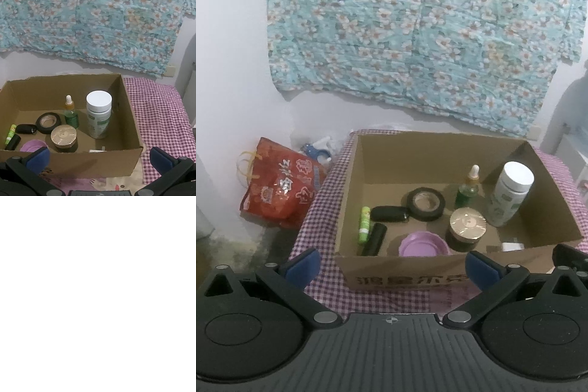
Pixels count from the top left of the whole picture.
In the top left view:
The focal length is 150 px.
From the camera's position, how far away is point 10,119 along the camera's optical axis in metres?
0.37

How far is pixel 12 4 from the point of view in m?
0.75

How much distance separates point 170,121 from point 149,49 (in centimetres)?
62.3

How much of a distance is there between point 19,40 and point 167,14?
3.072 ft

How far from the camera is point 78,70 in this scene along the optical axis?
1.05 metres

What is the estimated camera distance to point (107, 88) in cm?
39.3

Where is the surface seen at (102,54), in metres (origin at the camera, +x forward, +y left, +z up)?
(0.937, -0.027, 0.267)

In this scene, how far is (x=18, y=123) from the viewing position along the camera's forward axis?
0.39 meters

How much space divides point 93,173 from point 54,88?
229 millimetres

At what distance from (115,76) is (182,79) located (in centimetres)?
84.2

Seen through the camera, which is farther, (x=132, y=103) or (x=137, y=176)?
(x=132, y=103)

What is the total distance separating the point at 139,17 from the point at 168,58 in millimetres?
316

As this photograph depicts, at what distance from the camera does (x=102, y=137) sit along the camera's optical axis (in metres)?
0.35

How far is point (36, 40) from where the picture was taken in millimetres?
910

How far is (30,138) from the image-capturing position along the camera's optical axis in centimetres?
34.8

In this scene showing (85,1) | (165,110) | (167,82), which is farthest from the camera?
(167,82)

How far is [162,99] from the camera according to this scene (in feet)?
1.48

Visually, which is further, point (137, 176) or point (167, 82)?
point (167, 82)

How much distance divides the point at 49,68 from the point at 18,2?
51.8 cm

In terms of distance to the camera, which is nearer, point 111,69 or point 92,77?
point 92,77

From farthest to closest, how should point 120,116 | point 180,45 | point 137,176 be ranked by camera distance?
point 180,45
point 120,116
point 137,176

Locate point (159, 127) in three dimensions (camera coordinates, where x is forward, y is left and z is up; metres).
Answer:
(0.378, -0.157, -0.075)

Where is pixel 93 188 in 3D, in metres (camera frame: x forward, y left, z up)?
(0.263, 0.009, -0.172)
